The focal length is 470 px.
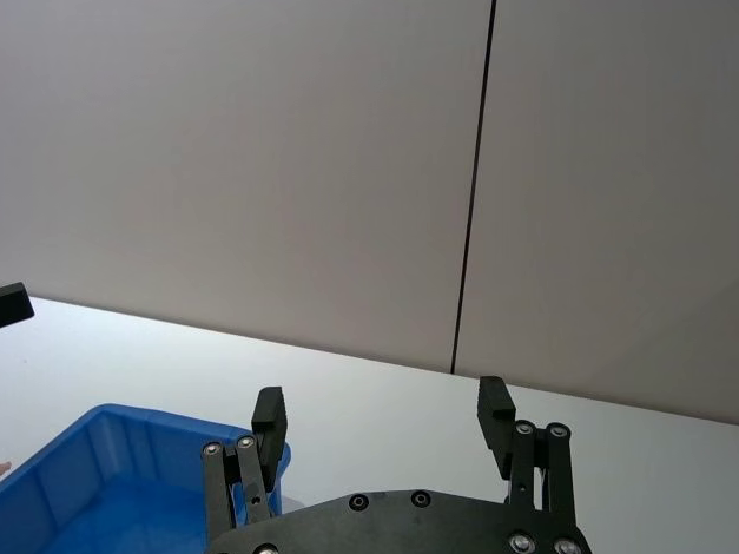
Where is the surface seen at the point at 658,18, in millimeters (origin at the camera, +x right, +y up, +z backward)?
(242, 217, -387)

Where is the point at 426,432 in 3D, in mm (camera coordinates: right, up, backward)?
(57, -158, -471)

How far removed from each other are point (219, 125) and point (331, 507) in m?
0.517

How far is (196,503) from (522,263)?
38.6cm

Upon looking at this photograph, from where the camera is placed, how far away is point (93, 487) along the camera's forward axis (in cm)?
38.2

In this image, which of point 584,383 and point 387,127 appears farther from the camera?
point 584,383

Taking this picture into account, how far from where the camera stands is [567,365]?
52.3cm

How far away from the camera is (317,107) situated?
49.9 centimetres

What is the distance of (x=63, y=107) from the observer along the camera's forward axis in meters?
0.582

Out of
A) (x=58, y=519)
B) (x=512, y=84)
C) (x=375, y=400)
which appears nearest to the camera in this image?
(x=58, y=519)

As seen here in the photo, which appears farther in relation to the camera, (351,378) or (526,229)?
(351,378)

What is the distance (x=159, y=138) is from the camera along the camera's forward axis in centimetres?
56.3

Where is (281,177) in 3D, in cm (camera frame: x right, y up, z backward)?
(-10.3, 11.6, -53.9)

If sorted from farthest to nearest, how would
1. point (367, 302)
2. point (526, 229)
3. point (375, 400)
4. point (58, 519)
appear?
point (367, 302) → point (375, 400) → point (526, 229) → point (58, 519)

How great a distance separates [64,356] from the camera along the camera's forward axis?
1.880ft

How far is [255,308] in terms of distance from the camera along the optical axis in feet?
2.024

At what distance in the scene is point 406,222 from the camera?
51.7cm

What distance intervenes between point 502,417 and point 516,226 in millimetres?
365

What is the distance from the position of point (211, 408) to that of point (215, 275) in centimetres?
19.0

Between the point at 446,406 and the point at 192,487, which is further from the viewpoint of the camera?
the point at 446,406

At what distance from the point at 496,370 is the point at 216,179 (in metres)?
0.409

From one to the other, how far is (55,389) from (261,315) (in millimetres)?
245

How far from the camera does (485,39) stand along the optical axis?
43.2 cm
